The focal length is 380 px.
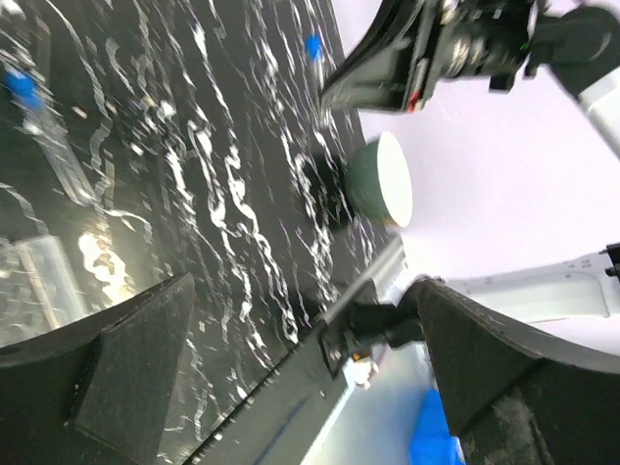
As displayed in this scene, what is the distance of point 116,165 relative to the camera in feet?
0.98

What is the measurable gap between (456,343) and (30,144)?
0.922 feet

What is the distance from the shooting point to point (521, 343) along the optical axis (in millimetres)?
83

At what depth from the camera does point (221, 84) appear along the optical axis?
0.41 metres

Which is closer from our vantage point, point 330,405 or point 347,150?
point 330,405

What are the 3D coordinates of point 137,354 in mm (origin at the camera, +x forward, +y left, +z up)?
(99, 45, -32)

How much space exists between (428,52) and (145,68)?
24.7 centimetres

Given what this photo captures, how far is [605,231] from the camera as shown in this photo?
671 mm

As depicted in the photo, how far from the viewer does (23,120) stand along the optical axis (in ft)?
0.81

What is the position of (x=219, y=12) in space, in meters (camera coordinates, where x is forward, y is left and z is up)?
(0.427, 0.101, 0.247)

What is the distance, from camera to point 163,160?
33.8 cm

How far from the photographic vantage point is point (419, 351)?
0.85 metres

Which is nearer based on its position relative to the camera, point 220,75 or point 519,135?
point 220,75

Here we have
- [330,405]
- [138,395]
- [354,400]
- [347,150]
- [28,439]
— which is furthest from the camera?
[347,150]

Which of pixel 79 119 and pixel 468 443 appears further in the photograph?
pixel 79 119

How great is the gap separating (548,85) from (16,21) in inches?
28.38

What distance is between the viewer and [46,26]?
268 mm

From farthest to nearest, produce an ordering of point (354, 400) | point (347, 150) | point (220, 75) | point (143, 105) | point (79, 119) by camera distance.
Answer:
point (347, 150) > point (354, 400) > point (220, 75) > point (143, 105) > point (79, 119)

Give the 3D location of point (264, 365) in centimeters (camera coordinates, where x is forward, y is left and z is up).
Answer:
(41.8, 5.0, -14.6)

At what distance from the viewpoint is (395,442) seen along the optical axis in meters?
0.68

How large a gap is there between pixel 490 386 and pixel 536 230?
2.439ft

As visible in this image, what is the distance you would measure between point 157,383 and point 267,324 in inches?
12.81

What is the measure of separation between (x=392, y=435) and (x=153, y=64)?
0.68 m
